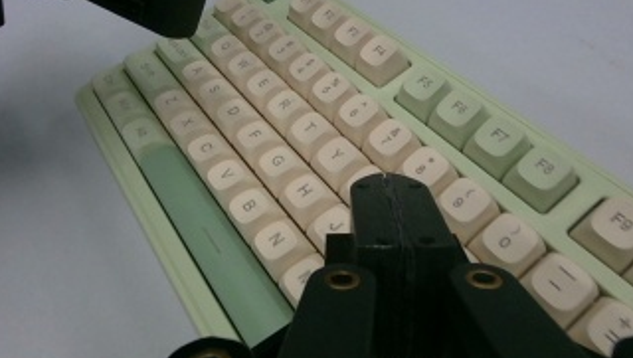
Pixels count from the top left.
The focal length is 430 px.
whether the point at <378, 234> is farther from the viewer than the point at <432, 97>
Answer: no
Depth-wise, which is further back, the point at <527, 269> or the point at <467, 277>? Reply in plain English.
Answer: Looks like the point at <527, 269>.
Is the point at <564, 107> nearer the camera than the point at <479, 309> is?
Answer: no
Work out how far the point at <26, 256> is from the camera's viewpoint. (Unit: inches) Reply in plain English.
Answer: The depth is 8.1 inches.
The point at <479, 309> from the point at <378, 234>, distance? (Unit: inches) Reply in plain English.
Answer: Estimated: 1.0 inches.
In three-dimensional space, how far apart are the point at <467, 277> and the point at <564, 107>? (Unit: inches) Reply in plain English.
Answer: Close to 6.6 inches.
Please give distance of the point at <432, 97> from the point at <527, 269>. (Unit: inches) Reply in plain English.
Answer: Around 2.9 inches.
